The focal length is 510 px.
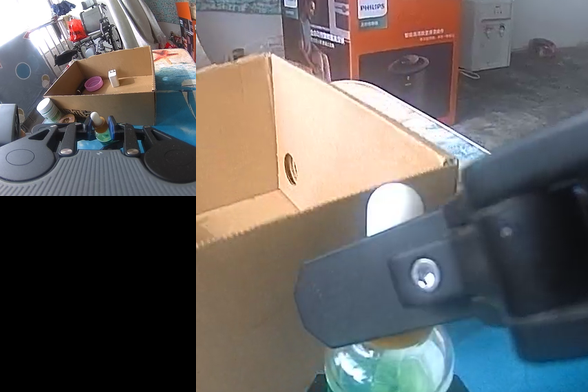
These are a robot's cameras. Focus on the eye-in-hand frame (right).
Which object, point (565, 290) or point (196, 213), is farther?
point (196, 213)

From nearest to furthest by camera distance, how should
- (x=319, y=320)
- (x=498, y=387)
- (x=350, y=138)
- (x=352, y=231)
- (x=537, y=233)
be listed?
(x=537, y=233) → (x=319, y=320) → (x=352, y=231) → (x=498, y=387) → (x=350, y=138)

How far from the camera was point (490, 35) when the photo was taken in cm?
229.3

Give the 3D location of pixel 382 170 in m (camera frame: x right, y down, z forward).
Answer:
(-0.005, -0.013, 0.265)

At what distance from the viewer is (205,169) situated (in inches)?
14.84

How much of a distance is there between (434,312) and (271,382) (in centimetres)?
15.4

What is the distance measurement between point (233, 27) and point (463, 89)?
38.21 inches

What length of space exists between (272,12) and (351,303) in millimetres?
2081

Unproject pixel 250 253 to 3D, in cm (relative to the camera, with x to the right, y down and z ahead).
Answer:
(-5.0, 2.0, 17.6)

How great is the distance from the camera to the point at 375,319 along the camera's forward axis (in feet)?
0.308

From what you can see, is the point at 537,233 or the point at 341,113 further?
the point at 341,113

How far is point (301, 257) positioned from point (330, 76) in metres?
1.415

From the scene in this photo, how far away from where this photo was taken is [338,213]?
0.192 meters

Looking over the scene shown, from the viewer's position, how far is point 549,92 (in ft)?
7.020

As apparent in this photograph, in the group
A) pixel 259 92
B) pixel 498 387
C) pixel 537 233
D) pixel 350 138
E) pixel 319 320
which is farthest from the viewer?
pixel 259 92

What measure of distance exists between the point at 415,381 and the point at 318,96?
9.29 inches

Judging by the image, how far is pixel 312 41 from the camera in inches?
61.67

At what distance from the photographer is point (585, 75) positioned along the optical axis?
7.897ft

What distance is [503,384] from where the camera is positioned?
25.5cm

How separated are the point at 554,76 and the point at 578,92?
0.213 meters

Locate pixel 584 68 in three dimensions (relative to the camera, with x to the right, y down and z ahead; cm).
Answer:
(100.5, -69.6, 252.4)

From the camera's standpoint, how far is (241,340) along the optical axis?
0.192m
